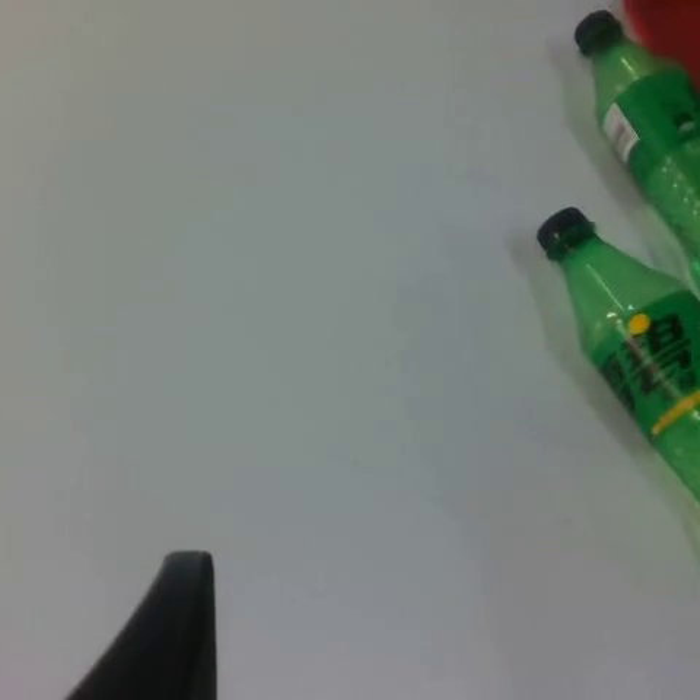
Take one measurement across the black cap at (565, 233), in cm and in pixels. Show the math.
Physical span ≈ 2.3 cm
Edges: (553, 214), (575, 247)
Span in pixels = √((575 − 553)² + (247 − 214)²) = 40 px
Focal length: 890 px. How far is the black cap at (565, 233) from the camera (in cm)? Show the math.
Depth = focal length × physical span / span in pixels = 890 × 2.3 / 40 = 51.2 cm
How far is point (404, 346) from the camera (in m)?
0.52
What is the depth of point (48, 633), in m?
0.42
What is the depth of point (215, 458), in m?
0.47
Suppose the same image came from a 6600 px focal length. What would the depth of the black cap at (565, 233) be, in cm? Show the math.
Depth = focal length × physical span / span in pixels = 6600 × 2.3 / 40 = 379.5 cm
